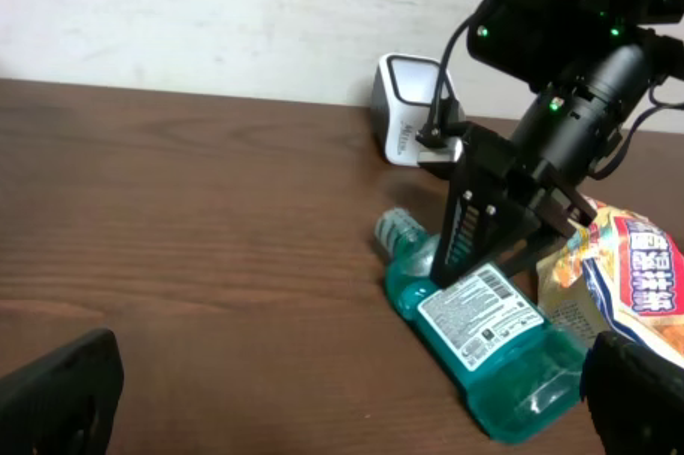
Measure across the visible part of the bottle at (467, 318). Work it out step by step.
Actual size ≈ 6.4 cm
Edges: (430, 347), (511, 285)
Apparent size = √((511 - 430)² + (347 - 285)²) = 102 px
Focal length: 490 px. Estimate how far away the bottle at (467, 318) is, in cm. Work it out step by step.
Distance from the camera = focal length · actual size / apparent size = 490 · 6.4 / 102 = 30.7 cm
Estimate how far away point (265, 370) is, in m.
0.285
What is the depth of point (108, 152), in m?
0.449
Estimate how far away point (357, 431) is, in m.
0.264
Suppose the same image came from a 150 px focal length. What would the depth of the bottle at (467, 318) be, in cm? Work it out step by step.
Distance from the camera = focal length · actual size / apparent size = 150 · 6.4 / 102 = 9.4 cm
